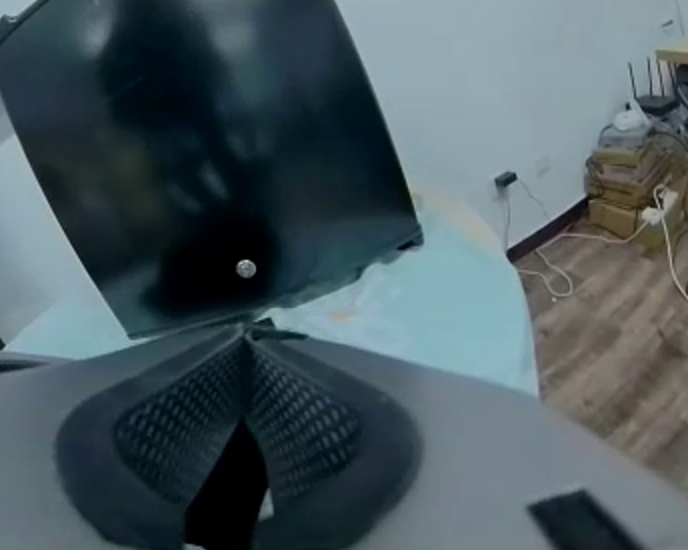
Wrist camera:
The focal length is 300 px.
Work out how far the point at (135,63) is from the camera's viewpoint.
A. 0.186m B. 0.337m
A. 0.186m
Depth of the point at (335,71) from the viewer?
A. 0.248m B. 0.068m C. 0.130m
A. 0.248m
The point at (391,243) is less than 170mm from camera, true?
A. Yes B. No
B. No
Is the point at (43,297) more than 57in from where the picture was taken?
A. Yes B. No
B. No
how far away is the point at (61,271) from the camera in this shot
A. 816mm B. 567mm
A. 816mm
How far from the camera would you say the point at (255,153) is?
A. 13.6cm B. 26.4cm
B. 26.4cm
